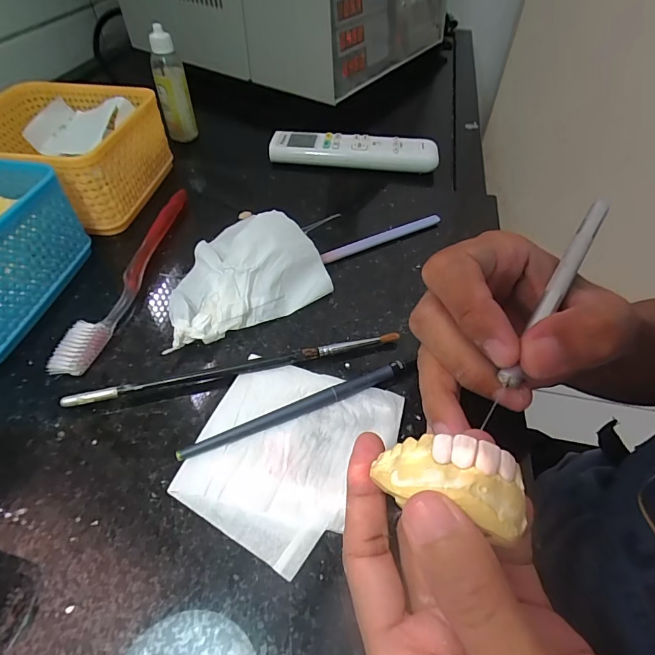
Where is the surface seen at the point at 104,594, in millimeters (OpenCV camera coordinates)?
(-92, 109, 164)

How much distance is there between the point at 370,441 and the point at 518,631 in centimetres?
7.6

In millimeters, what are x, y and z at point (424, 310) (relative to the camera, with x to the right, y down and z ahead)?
(40, -7, 163)

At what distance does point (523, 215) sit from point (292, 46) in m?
0.83

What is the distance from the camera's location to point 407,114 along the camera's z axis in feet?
2.15

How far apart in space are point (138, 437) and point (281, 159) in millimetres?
324

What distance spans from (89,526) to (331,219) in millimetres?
252

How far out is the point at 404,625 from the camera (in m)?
0.13

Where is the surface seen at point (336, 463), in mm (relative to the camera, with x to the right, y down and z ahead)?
(4, 67, 198)

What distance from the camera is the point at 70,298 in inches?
10.68

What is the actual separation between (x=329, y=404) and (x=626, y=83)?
1.29 meters

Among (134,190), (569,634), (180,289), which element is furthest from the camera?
(134,190)

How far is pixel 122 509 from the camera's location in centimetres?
18.5

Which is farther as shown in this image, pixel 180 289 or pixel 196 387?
pixel 180 289

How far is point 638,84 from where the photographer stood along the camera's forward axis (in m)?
1.02

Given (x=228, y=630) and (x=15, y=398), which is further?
(x=15, y=398)

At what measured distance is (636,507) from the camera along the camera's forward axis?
0.25 m

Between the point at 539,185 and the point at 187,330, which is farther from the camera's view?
the point at 539,185

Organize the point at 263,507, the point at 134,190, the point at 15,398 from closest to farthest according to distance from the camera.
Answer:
the point at 263,507 < the point at 15,398 < the point at 134,190

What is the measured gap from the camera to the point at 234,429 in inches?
8.05

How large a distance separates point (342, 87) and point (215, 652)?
524mm

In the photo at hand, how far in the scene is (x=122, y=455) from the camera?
0.20 metres

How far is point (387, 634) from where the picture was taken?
0.420ft
